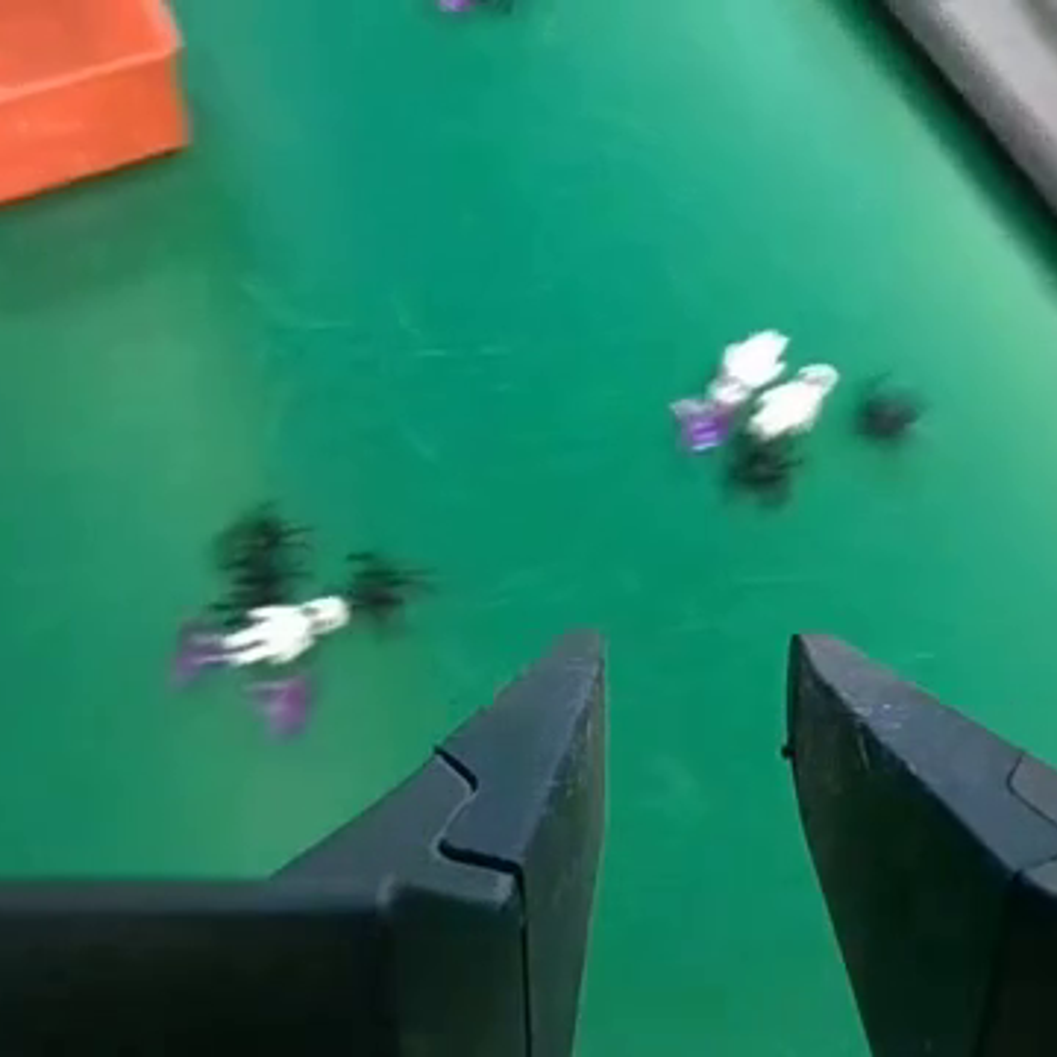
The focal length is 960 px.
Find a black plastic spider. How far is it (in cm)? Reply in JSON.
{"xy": [265, 541], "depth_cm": 33.5}
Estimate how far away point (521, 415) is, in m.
0.363
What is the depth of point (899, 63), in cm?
45.7
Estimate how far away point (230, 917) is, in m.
0.034
